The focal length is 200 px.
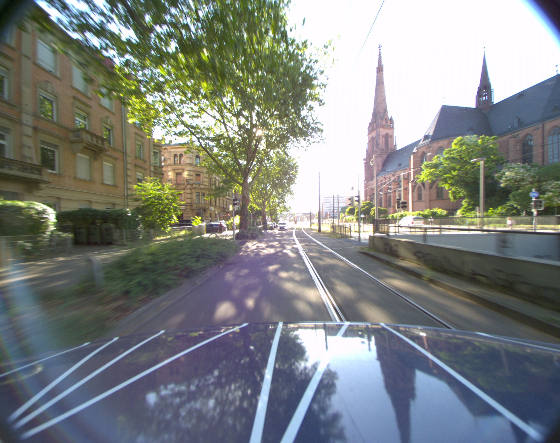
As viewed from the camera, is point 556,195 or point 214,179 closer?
point 556,195

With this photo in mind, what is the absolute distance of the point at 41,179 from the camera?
38.8 feet

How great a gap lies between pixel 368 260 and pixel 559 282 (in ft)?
26.3

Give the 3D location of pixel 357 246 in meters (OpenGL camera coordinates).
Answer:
(5.09, -1.55, -13.14)

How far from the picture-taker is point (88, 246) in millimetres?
13013

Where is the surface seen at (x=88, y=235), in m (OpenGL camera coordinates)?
(-12.61, -0.77, -12.85)

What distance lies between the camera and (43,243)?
27.4 feet

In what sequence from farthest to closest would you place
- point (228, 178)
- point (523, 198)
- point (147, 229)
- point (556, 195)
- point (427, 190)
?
point (427, 190) > point (523, 198) > point (556, 195) > point (228, 178) > point (147, 229)

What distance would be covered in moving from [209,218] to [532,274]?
41.2m

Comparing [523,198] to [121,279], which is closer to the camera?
[121,279]

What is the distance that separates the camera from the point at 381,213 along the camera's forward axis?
61.7 m

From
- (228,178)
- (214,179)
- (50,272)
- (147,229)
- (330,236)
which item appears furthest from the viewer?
(214,179)

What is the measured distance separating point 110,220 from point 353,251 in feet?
50.1

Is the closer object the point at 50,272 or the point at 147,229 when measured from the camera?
the point at 50,272

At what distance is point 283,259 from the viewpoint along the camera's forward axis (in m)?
8.70

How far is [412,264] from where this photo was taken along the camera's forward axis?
19.0 ft

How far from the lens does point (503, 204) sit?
114ft

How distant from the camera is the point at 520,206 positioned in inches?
1059

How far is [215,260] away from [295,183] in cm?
3486

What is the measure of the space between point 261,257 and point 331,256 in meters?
3.97

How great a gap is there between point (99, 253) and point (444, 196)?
205 ft

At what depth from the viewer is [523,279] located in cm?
847

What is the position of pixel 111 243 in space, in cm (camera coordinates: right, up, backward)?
(-1076, -125, -1247)
